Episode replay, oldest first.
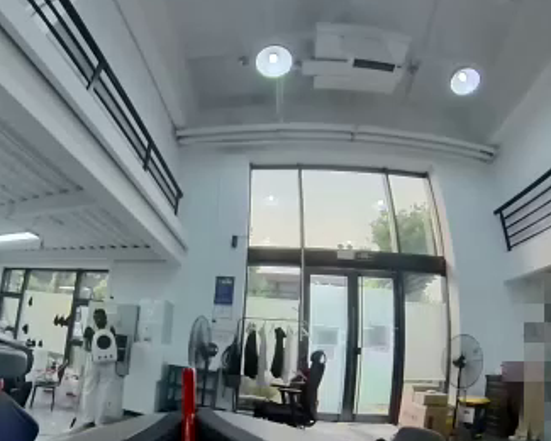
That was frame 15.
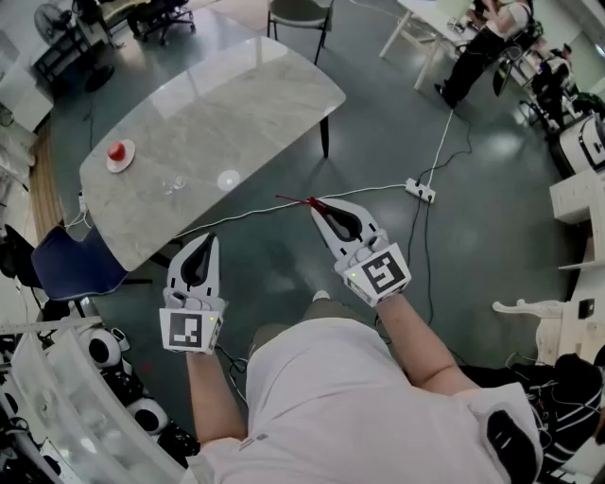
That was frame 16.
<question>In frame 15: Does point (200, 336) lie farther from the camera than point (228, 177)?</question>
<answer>nope</answer>
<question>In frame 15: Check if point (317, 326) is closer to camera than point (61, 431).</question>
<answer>nope</answer>
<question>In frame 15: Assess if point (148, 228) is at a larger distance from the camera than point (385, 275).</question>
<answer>nope</answer>
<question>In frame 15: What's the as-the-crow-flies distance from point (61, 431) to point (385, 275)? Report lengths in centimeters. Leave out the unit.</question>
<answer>512</answer>
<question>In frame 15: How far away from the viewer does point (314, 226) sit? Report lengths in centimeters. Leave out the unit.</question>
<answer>449</answer>
